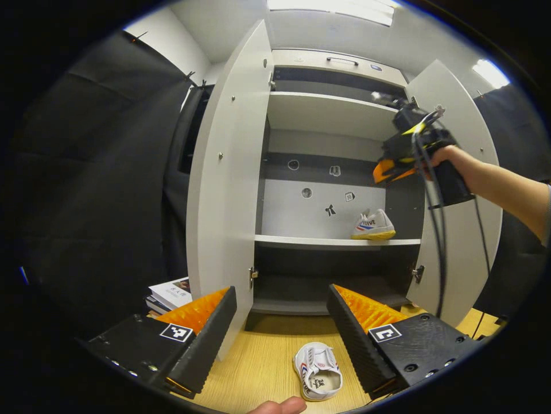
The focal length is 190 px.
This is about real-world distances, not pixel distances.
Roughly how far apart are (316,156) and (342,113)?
217mm

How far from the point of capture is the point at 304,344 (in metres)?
0.36

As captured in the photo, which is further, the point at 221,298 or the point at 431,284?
the point at 431,284

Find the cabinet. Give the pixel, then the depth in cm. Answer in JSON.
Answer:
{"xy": [324, 112], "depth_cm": 50.2}

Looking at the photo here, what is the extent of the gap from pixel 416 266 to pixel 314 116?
0.62 meters

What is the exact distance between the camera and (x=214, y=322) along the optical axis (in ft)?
0.30

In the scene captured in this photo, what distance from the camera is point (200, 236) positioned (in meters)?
0.17

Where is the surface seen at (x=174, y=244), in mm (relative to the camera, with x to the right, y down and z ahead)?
(-529, 218, 831)

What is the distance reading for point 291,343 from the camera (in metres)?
0.36

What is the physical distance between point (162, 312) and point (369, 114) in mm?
951

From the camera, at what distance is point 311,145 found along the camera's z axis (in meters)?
0.66

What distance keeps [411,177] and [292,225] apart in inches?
18.35

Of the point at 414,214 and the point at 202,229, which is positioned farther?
the point at 414,214

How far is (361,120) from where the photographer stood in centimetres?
50.4

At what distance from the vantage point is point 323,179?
0.66 metres

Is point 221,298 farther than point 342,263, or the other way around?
point 342,263

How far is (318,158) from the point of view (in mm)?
657

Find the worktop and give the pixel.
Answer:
[260, 368]

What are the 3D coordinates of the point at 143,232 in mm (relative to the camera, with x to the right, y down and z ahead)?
(-628, 133, 695)
